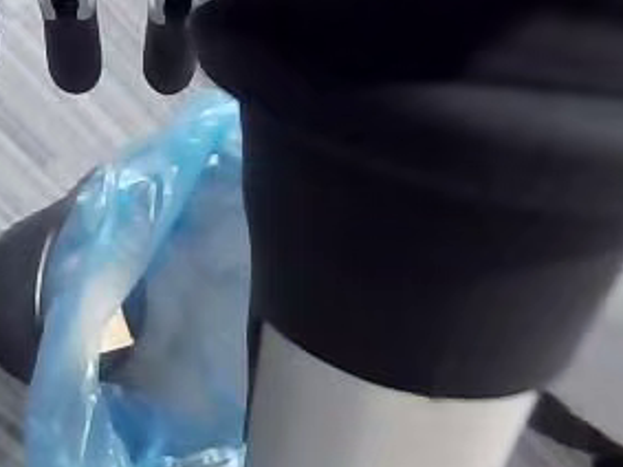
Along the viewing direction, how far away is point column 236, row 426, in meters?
0.467 m.
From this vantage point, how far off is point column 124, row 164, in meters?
0.364 m.
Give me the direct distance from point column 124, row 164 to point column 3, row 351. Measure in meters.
0.281 m.
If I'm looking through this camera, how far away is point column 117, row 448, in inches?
12.0 in.
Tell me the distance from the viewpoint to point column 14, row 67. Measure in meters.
0.580 m.
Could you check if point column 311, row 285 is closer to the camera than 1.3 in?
No.
